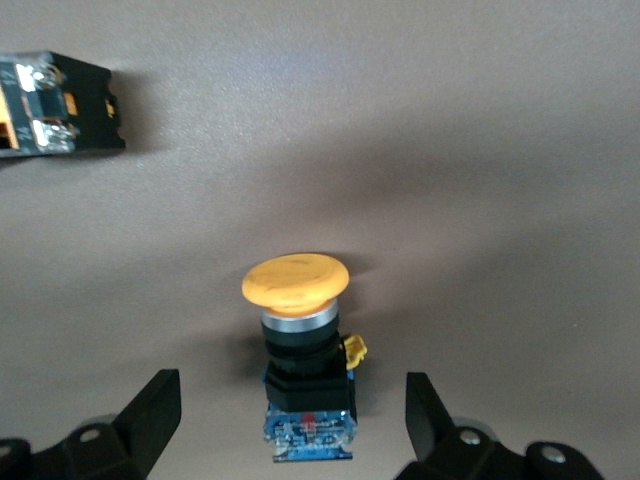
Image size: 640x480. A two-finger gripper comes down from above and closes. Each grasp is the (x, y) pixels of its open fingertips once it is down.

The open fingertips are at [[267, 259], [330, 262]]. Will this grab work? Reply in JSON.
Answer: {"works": false, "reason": "too_narrow"}

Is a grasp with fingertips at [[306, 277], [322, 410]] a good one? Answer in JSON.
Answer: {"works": false, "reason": "too_narrow"}

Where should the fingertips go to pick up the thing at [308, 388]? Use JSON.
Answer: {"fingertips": [[241, 351], [389, 342]]}

